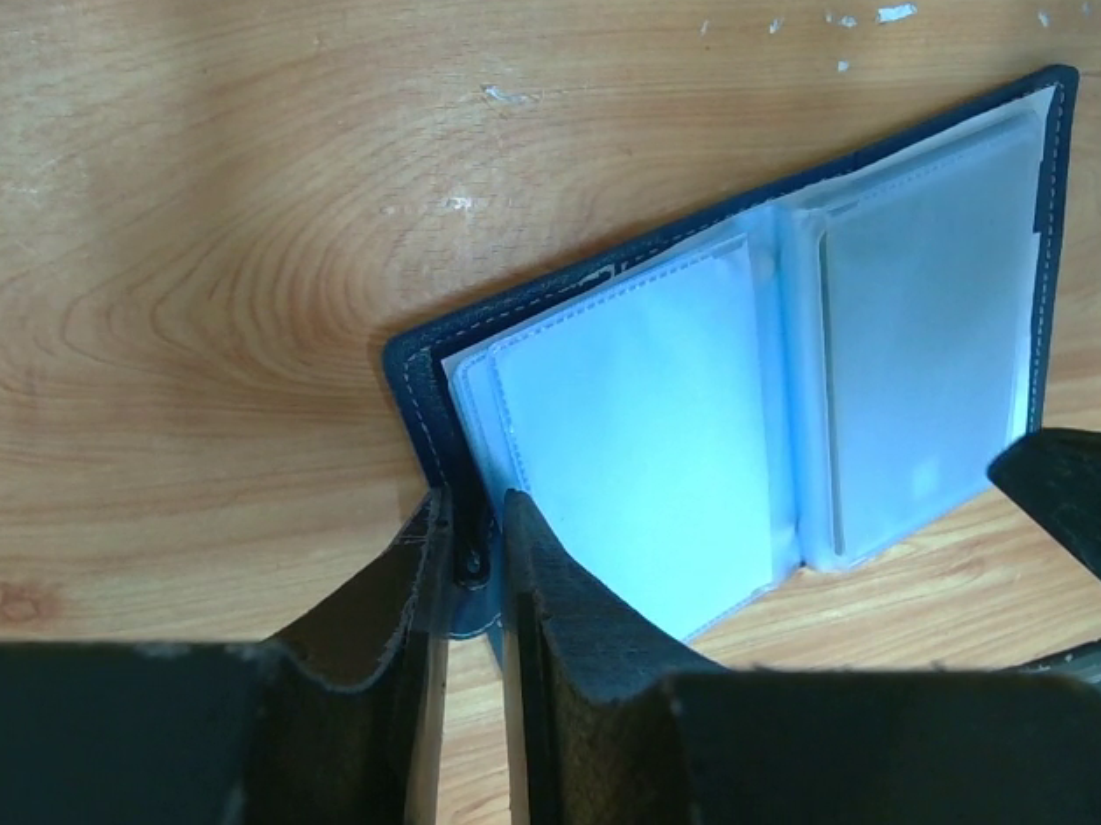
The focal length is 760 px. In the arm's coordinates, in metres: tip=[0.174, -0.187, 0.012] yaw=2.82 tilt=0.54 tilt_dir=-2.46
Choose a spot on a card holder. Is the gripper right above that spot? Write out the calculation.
Card holder: at (744, 391)
Where the gripper would land: (462, 481)
Error right in the picture ≈ 0.059 m
Error up in the picture ≈ 0.017 m
Picture right, in the arm's axes = (cos(yaw), sin(yaw)) = (cos(2.82), sin(2.82)) = (-0.949, 0.316)
Picture up, in the arm's axes = (-sin(yaw), cos(yaw)) = (-0.316, -0.949)
Move = error right × picture right + error up × picture up = 0.059 × (-0.949, 0.316) + 0.017 × (-0.316, -0.949) = (-0.061, 0.003) m
New position = tip + move = (0.174, -0.187) + (-0.061, 0.003) = (0.113, -0.184) m
Length of the move = √((-0.061)² + 0.003²) = 0.061 m
Lined up (within 0.02 m)? 0.061 ≥ 0.02, so no
